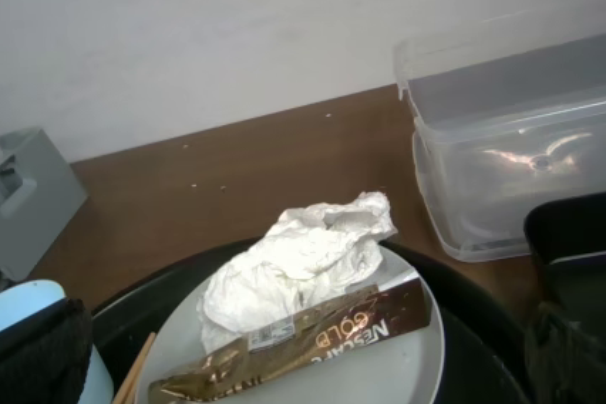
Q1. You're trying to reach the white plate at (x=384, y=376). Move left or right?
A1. Right.

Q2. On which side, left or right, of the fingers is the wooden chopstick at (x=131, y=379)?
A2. Left.

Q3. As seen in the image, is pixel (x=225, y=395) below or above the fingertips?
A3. Below.

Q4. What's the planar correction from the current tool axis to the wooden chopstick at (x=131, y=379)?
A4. Left by 118 mm, down by 193 mm.

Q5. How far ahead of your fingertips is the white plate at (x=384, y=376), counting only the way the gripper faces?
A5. About 112 mm.

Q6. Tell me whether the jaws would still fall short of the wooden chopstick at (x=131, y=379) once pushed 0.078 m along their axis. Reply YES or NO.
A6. YES.

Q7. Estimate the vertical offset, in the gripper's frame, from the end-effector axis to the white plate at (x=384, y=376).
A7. Down by 150 mm.

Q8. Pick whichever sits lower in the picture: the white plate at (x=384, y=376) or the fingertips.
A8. The white plate at (x=384, y=376).

